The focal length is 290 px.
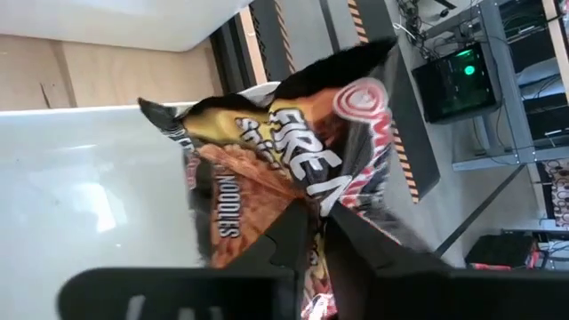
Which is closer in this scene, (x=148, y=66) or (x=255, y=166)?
(x=255, y=166)

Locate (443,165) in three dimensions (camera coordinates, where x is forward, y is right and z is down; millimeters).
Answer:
(2318, 1233, 44)

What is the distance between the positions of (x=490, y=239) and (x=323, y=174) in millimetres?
3051

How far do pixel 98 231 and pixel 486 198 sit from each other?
334.4cm

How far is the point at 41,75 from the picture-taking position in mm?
156

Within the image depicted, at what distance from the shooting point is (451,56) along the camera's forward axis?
2.08 m

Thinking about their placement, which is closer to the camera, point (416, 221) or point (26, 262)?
point (26, 262)

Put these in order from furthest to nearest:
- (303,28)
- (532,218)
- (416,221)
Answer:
(532,218) → (416,221) → (303,28)

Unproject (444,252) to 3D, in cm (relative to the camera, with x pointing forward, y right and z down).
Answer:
(209.8, 112.4, 67.0)

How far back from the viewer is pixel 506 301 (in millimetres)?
36

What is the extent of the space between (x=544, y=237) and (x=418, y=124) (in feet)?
5.96

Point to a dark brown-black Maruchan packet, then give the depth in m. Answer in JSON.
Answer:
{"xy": [266, 152], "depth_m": 0.101}

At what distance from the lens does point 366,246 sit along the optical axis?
2.80 inches

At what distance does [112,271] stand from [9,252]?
151 mm

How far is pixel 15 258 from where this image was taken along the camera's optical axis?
136mm

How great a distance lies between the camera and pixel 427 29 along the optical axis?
245.8 cm

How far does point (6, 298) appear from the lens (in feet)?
0.43

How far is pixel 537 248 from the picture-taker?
2.24 metres
